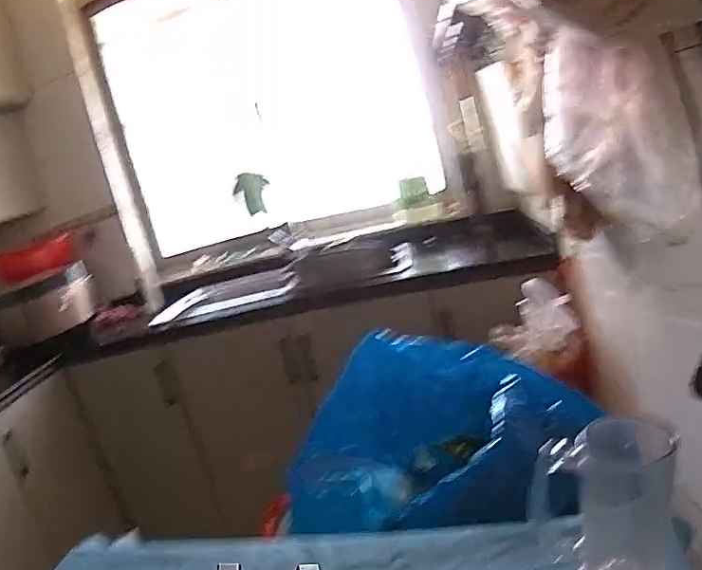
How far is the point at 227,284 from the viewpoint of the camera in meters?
1.995

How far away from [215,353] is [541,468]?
1.221m

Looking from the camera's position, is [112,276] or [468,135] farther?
[112,276]

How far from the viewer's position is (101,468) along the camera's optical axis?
5.461ft

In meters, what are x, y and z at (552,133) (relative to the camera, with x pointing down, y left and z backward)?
(-0.183, -0.232, -0.630)

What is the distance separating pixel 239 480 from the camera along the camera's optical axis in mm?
1630

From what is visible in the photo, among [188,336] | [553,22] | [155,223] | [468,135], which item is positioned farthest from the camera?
[155,223]

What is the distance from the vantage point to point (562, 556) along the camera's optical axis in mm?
480

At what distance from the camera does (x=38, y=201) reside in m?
2.030

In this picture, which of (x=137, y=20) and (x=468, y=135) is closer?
(x=468, y=135)

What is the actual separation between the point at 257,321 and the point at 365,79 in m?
0.995

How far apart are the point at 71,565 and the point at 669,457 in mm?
659

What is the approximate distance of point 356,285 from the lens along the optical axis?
58.43 inches

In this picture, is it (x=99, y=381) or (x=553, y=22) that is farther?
(x=99, y=381)

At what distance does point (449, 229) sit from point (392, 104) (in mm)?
477

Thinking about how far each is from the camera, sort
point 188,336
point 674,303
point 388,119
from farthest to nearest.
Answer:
point 388,119, point 188,336, point 674,303

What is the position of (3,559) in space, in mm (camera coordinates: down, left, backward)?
(647, 858, -1135)

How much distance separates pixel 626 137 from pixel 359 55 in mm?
1532

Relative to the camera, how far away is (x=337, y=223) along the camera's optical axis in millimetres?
2080

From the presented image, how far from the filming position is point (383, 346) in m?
0.810

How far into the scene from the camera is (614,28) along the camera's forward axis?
0.452 metres

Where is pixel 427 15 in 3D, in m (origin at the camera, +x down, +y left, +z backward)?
(-0.919, -0.279, -1.812)

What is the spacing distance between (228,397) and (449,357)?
915 millimetres
